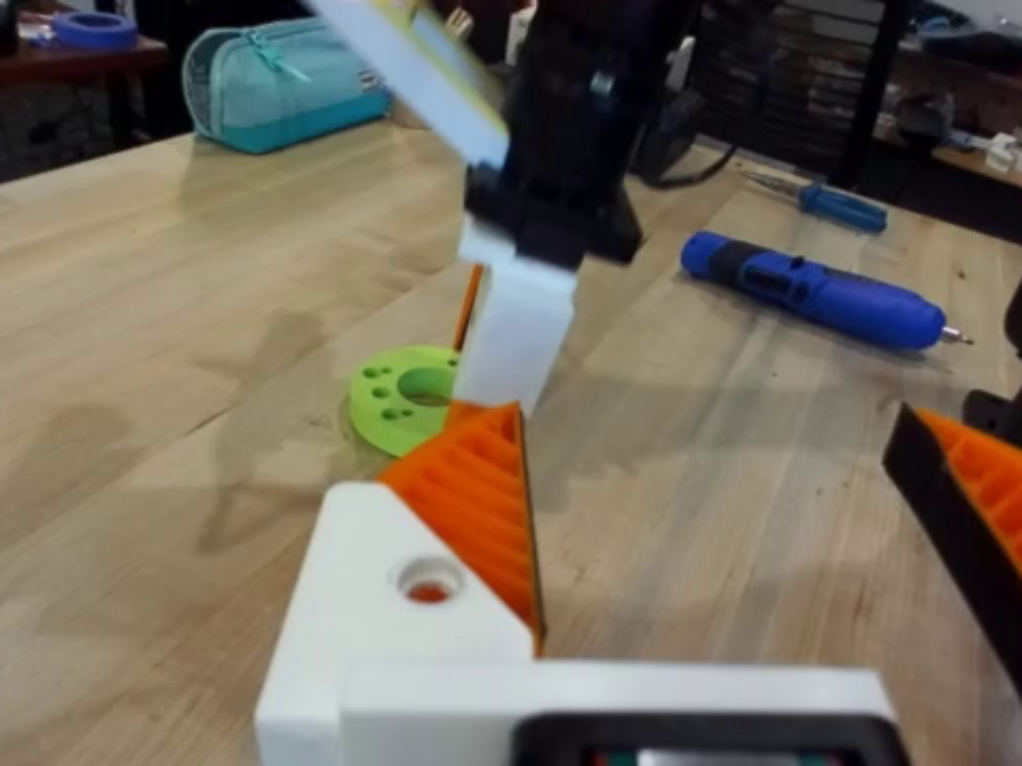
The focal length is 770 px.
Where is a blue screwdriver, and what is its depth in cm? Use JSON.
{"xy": [816, 288], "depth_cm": 61.1}
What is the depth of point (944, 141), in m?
1.473
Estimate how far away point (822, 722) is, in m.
0.081
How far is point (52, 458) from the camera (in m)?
0.378
